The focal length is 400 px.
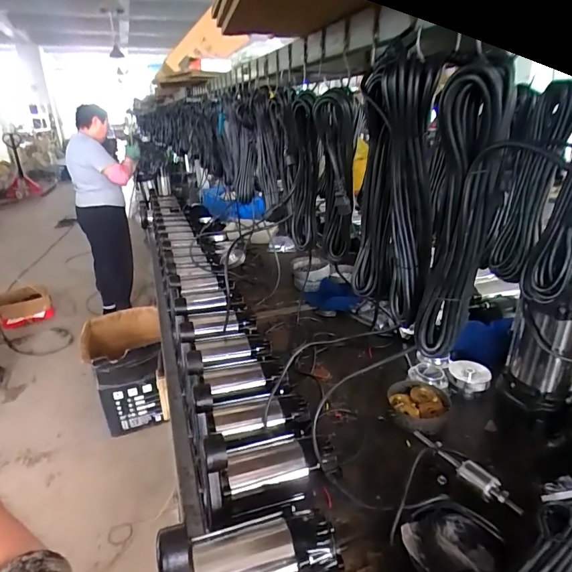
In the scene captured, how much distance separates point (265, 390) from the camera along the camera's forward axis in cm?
87.4

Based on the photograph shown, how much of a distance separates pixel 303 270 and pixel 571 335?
0.872m

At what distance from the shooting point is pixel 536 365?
0.824 metres

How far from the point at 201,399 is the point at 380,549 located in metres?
0.373

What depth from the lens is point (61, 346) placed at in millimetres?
2540

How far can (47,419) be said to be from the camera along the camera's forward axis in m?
2.056

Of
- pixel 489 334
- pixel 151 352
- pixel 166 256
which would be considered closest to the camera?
pixel 489 334

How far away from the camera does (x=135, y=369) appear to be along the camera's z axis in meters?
1.753

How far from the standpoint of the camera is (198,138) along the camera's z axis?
201.3 cm

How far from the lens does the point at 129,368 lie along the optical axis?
1.750 meters

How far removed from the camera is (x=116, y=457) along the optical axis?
184.4cm

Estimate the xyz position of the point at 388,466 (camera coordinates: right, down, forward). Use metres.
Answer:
(0.202, 0.355, 0.795)

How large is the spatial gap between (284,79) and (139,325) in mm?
1429

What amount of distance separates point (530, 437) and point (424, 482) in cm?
26.1

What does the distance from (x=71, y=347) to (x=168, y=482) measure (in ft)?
4.025

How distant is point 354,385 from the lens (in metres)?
1.030

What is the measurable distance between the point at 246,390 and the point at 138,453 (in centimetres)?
125.3

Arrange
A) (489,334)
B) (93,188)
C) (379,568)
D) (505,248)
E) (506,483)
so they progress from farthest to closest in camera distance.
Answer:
(93,188)
(489,334)
(505,248)
(506,483)
(379,568)

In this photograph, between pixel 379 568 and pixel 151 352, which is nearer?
pixel 379 568

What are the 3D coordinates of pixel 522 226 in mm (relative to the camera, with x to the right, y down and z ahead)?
(452, -115, 775)

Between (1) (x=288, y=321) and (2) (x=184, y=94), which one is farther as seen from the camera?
(2) (x=184, y=94)

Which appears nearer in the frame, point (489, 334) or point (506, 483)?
point (506, 483)

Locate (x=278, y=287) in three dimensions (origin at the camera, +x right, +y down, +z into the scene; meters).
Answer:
(-0.028, 0.006, 1.450)
